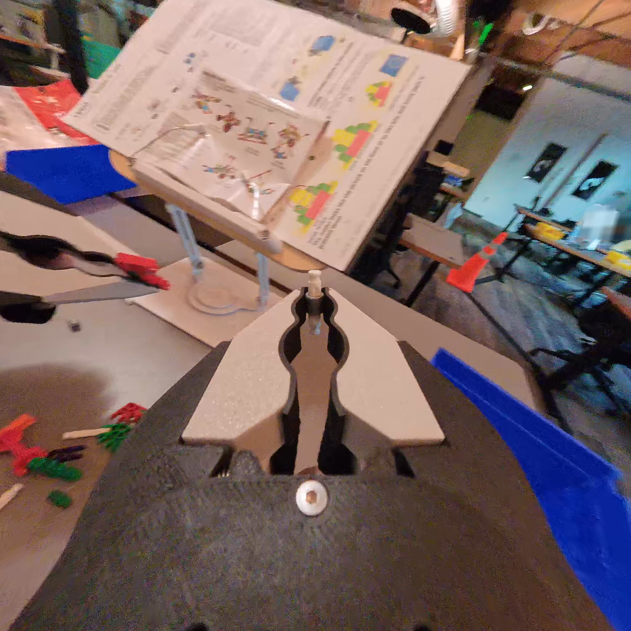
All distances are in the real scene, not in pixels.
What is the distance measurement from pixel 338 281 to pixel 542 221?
5043mm

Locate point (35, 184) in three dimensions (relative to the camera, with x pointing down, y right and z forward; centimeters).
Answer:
(-22.0, -47.2, 44.5)

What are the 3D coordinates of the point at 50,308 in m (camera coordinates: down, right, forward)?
(-0.005, -0.195, 0.195)

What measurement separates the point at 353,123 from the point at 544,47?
7.55m

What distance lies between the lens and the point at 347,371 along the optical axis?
8.2 centimetres

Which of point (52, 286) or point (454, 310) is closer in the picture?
point (52, 286)

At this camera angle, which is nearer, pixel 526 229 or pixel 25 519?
pixel 25 519

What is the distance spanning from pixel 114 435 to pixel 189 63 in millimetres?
458

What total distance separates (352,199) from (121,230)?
46.4cm

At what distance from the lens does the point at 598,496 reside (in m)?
0.27

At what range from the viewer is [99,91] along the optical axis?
35.8 cm

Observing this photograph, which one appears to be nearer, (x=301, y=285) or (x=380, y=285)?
(x=301, y=285)

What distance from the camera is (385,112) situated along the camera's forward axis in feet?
1.00

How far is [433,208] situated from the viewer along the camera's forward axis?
422.1cm

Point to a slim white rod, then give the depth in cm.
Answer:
[314, 280], 13.0 cm

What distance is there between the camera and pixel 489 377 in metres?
0.51

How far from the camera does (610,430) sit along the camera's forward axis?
1.86 metres

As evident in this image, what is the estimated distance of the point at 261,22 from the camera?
35.0 centimetres
